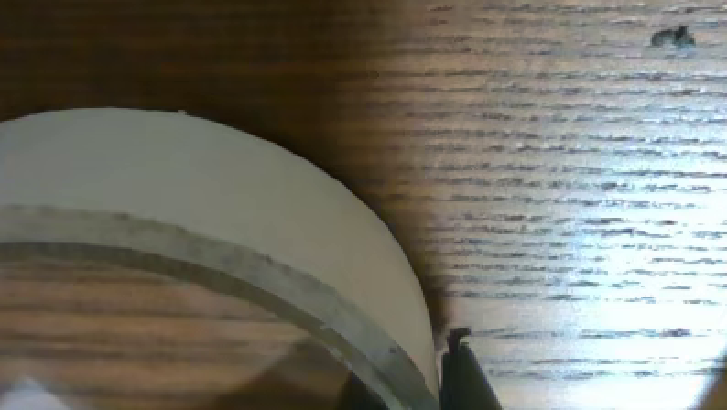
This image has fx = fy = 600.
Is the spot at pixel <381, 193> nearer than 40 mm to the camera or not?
nope

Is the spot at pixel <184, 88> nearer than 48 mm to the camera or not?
nope

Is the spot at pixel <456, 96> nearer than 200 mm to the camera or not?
yep

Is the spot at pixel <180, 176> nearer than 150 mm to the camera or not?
yep

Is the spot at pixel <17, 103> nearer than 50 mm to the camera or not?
nope

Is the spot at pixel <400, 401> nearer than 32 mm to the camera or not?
nope

